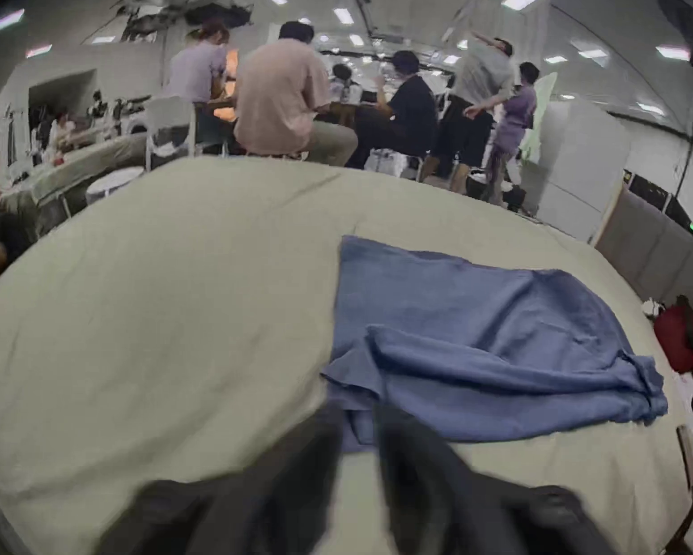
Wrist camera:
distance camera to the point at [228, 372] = 8 inches
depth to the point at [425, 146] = 65 inches
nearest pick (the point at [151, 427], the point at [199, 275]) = The point at [151, 427]
